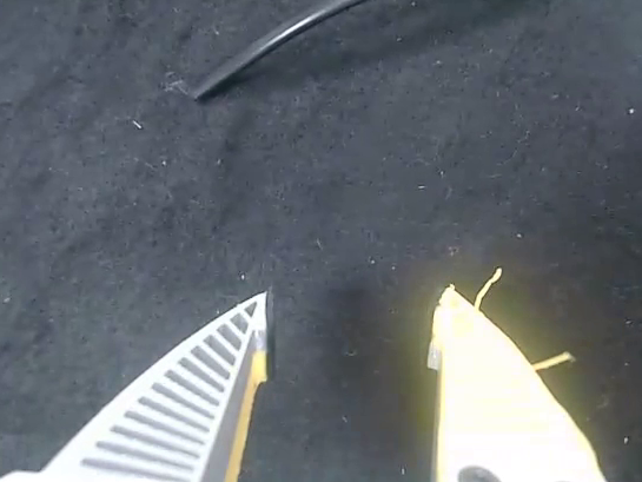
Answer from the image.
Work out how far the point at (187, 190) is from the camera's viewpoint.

roughly 15.2 cm

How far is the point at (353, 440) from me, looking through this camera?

roughly 15.4 cm

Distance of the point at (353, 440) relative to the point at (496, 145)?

roughly 9.3 cm

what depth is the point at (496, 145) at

roughly 15.0 cm

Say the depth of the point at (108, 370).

roughly 15.4 cm

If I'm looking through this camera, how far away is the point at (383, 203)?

roughly 15.1 cm

